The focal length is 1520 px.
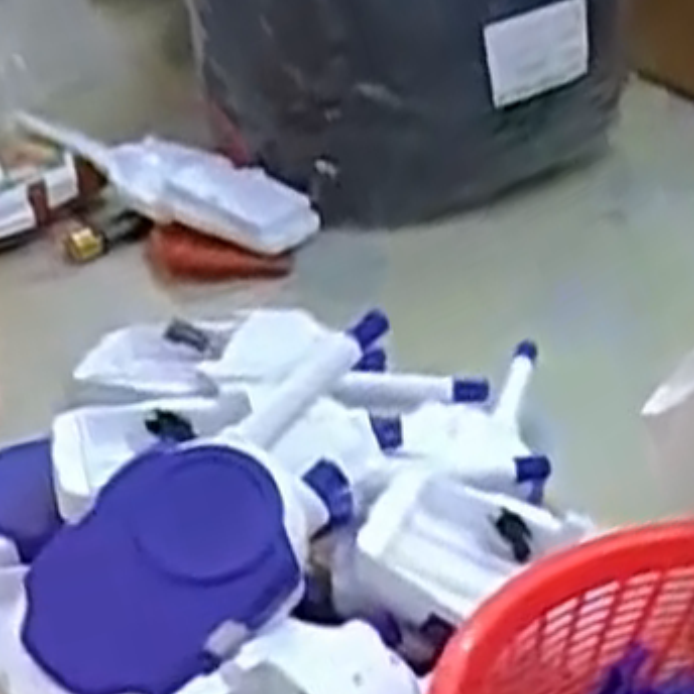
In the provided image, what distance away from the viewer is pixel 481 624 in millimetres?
419

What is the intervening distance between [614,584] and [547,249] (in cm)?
40.1

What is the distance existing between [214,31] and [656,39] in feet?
0.980

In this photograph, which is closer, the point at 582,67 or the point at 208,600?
the point at 208,600

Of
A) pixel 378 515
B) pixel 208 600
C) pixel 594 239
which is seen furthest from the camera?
pixel 594 239

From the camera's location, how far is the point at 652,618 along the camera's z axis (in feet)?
1.487

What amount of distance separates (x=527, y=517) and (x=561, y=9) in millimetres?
334

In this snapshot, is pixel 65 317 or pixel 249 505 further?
pixel 65 317

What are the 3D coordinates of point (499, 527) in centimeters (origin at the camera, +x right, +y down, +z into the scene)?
(5.2, 6.1, 51.2)

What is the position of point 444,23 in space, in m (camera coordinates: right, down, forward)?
(0.048, -0.156, 0.760)

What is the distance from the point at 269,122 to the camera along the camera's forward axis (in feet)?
2.585

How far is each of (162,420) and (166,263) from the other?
0.217m

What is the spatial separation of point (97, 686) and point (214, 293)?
33.2cm

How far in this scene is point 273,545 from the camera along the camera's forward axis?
45.6 cm

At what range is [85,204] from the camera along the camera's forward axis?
0.795 metres

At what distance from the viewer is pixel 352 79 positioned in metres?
0.772

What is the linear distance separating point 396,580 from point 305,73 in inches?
13.69

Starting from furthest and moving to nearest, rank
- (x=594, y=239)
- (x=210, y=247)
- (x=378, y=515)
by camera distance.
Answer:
(x=594, y=239) → (x=210, y=247) → (x=378, y=515)

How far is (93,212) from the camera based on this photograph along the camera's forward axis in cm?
79.3

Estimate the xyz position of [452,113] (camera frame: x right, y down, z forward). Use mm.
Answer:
(54, -116, 781)

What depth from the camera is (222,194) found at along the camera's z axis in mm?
784

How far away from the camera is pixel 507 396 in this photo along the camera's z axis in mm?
611
